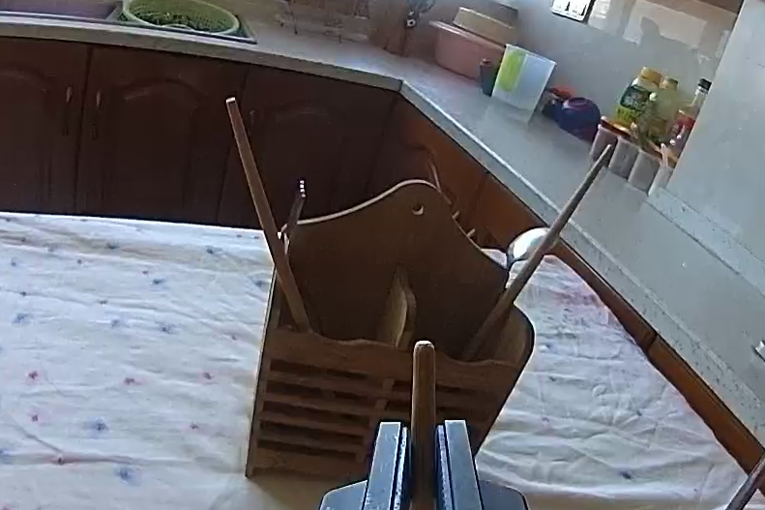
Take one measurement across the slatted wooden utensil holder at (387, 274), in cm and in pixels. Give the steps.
Actual size: about 14.8 cm
Edges: (266, 318), (529, 353)
Apparent size = sqrt((529 - 266)^2 + (353 - 318)^2) = 265 px
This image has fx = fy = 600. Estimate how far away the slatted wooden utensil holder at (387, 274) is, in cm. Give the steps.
Depth = focal length * actual size / apparent size = 600 * 14.8 / 265 = 33.5 cm
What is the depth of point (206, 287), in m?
0.502
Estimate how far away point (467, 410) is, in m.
0.350
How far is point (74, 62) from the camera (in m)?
1.054
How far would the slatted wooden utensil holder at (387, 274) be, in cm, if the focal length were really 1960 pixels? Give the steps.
Depth = focal length * actual size / apparent size = 1960 * 14.8 / 265 = 109.5 cm
